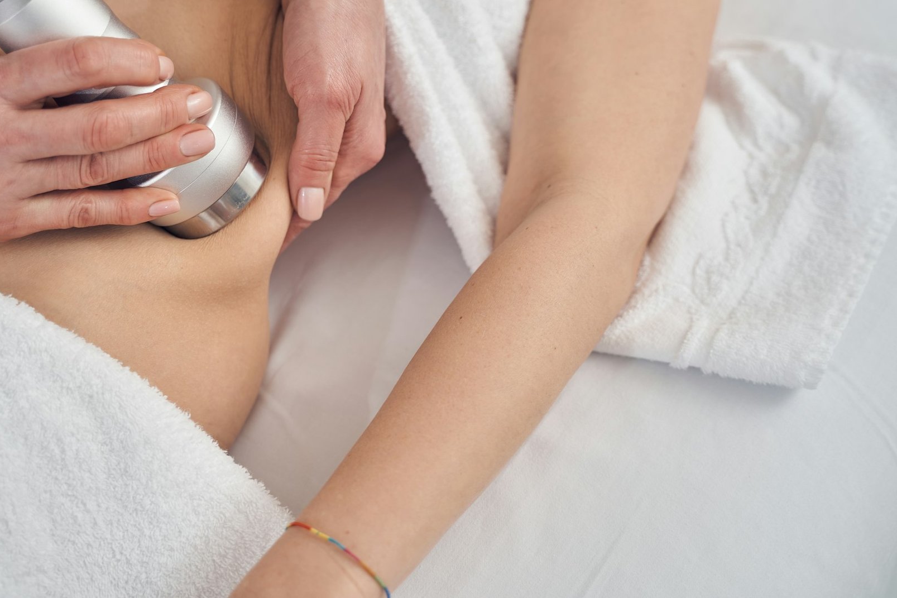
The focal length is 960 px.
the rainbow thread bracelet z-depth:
44.2 centimetres
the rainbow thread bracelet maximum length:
5.6 centimetres
